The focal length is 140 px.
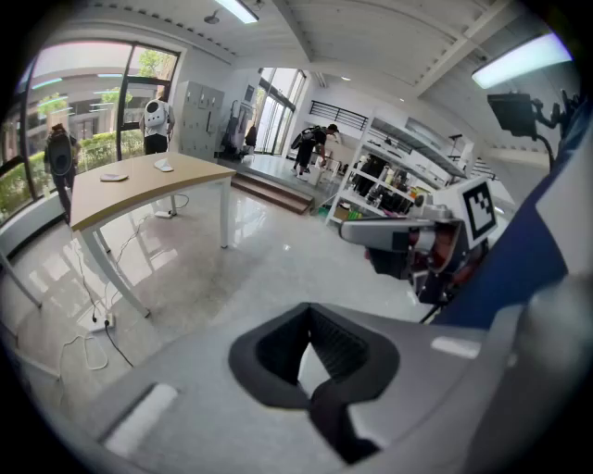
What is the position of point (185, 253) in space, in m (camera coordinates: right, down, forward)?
(-0.991, 0.159, 0.999)

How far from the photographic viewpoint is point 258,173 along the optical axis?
2886 mm

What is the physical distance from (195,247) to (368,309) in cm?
166.3

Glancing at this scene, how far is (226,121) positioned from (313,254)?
3473 mm

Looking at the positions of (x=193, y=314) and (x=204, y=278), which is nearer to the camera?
(x=193, y=314)

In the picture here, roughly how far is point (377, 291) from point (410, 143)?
225.5 cm

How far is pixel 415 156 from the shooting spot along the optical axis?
4993 mm

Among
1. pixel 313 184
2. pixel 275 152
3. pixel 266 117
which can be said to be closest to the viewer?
pixel 313 184

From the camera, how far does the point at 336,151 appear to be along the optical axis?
20.169ft

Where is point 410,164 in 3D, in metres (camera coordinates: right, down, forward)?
(1.536, -0.996, 1.546)

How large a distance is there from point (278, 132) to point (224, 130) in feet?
11.320

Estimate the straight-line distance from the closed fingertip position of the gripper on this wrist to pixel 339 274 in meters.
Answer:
1.388

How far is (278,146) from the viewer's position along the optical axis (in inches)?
229.87

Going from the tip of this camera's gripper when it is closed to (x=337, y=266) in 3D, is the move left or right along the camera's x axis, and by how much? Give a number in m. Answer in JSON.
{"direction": "right", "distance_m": 0.399}

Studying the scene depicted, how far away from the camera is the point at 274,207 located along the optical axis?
2.177 metres

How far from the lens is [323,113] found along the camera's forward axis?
575.0cm

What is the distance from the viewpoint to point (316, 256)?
4.969 ft

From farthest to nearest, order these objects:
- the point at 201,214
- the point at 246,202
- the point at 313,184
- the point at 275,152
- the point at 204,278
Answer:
the point at 275,152 > the point at 313,184 > the point at 246,202 > the point at 201,214 > the point at 204,278

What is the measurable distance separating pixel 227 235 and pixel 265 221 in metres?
0.660

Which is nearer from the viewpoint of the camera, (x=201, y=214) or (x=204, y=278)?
(x=204, y=278)

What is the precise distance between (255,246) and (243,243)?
124 mm

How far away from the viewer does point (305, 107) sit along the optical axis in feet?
17.717

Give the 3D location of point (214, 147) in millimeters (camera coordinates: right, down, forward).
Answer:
(-1803, -1827, 2365)

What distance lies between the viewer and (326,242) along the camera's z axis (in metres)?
1.815

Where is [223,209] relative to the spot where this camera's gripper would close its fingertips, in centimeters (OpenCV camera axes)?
(-61.1, -25.1, 89.4)

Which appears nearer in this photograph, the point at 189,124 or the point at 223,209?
the point at 223,209

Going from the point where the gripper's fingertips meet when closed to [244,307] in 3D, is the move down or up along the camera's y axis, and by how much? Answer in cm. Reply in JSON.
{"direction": "down", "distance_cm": 44.4}
